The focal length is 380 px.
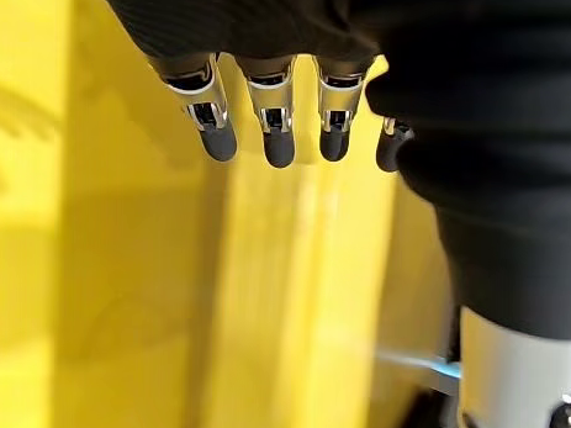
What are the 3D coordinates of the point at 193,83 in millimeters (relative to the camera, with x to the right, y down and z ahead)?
(-29, -41, 126)

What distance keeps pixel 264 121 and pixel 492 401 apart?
0.425ft

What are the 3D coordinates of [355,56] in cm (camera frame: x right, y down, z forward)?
(1.7, -3.8, 9.6)

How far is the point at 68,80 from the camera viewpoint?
0.617 feet

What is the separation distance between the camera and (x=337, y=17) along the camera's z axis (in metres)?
0.066

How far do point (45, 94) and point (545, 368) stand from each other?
20.7 centimetres

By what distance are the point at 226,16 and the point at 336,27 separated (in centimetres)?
2.4

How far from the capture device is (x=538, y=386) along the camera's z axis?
0.059 meters

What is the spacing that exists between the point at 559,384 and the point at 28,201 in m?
0.200

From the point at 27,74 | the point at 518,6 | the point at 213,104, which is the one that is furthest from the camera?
the point at 27,74

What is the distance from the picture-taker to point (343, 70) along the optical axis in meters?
0.131

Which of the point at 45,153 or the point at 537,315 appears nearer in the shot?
the point at 537,315

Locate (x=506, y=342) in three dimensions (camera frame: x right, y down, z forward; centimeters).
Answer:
(3.5, 2.1, 5.9)

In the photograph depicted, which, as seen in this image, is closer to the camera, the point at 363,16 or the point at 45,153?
the point at 363,16

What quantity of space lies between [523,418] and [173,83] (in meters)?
0.124

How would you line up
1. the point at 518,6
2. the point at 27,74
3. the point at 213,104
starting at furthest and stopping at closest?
1. the point at 27,74
2. the point at 213,104
3. the point at 518,6

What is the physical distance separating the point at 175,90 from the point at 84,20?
0.097 meters

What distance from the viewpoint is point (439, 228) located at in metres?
0.064

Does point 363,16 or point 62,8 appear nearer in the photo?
point 363,16

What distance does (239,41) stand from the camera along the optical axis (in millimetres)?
89

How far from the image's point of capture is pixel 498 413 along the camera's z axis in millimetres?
64

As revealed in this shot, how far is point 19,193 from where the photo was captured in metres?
0.175

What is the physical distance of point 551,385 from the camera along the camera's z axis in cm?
5.8
